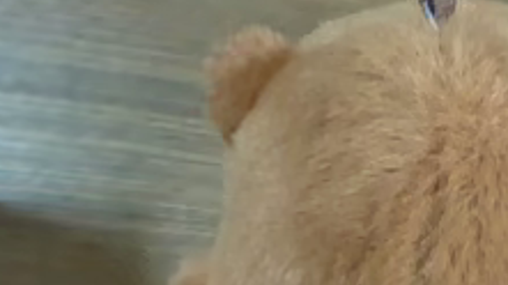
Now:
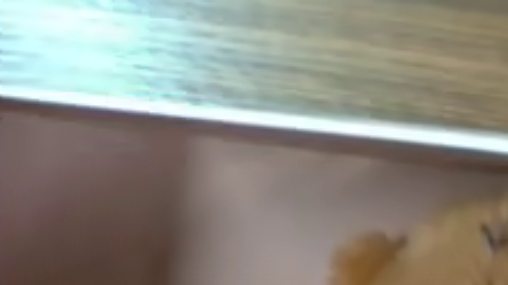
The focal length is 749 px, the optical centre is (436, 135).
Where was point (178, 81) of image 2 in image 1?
out of view
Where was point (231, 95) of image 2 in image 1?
out of view
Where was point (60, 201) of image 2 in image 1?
out of view
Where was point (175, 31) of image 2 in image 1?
out of view
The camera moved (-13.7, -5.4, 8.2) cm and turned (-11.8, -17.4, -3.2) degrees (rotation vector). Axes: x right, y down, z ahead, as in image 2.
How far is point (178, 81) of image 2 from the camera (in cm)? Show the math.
Match in image 1: out of view, so can't triangulate
Estimated depth ≈ 21.4 cm
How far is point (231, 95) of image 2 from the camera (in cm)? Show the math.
Match in image 1: out of view, so can't triangulate
Estimated depth ≈ 21.3 cm
